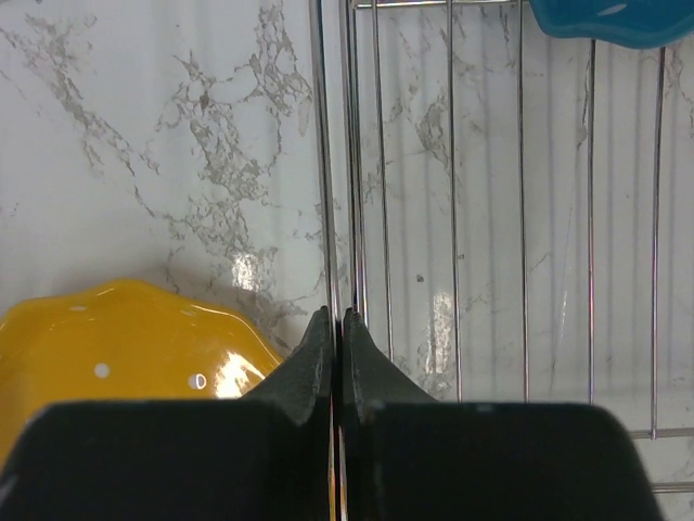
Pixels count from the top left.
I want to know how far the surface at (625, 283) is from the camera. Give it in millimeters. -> Approx. 210 mm
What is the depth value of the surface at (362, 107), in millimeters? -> Approx. 203 mm
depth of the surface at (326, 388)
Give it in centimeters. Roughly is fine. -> Approx. 8 cm
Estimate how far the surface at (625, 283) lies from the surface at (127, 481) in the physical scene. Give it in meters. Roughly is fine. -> Approx. 0.24 m
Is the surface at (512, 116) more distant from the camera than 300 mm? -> Nope
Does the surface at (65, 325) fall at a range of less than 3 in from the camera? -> Nope
